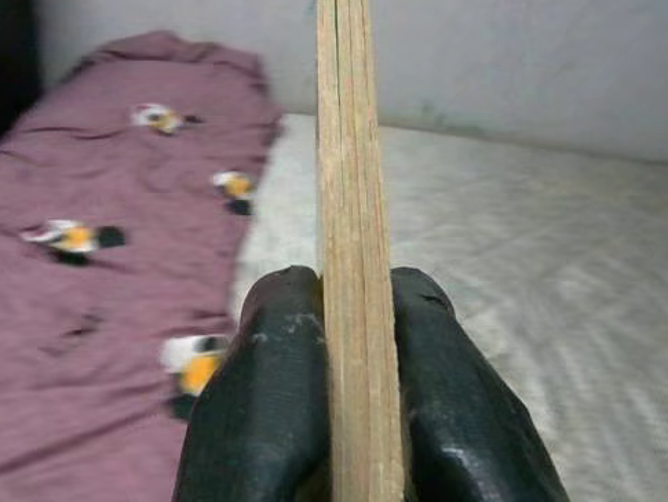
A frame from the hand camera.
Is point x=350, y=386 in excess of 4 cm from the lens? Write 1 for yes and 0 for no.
1

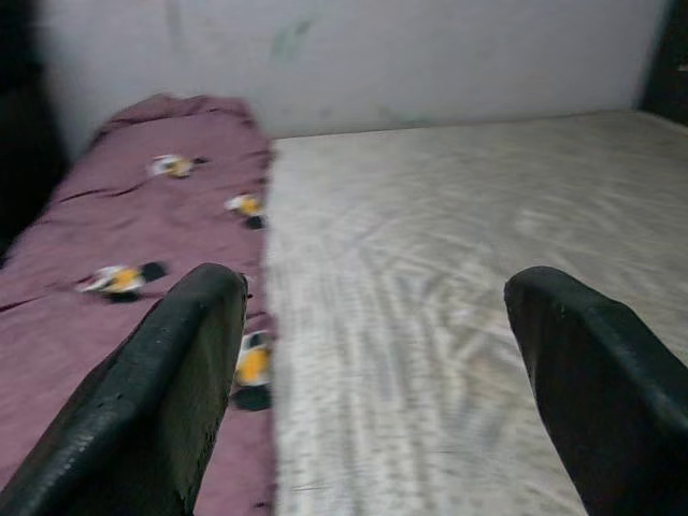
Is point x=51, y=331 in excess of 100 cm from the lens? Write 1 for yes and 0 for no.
0

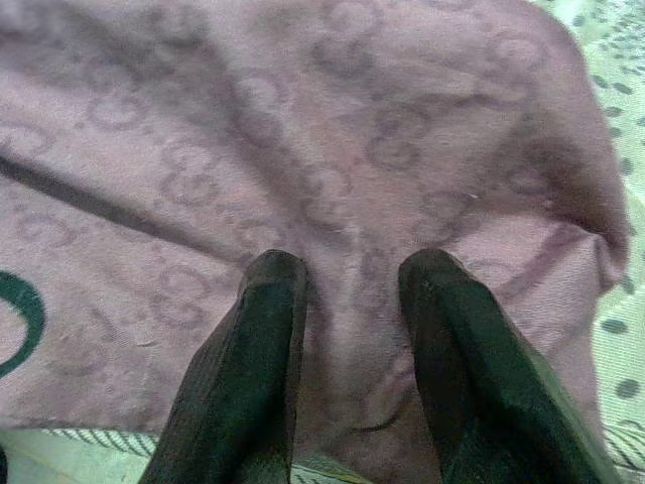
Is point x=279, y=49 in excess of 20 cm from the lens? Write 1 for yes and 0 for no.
0

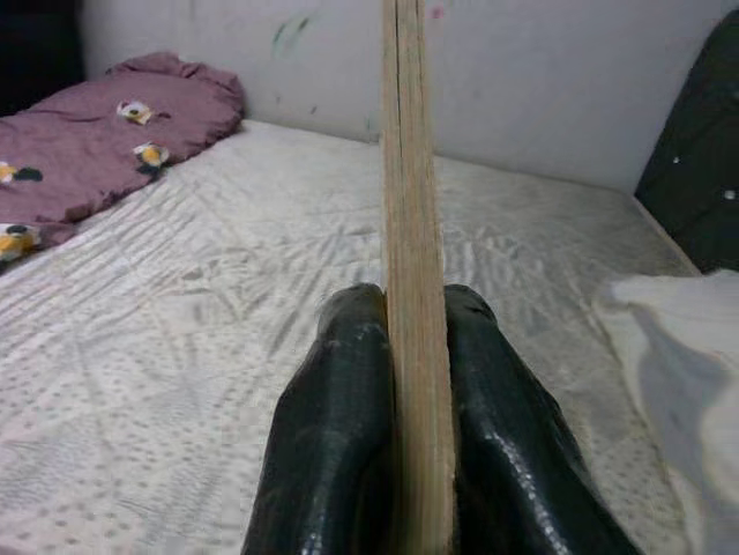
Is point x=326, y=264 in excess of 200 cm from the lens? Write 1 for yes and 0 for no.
0

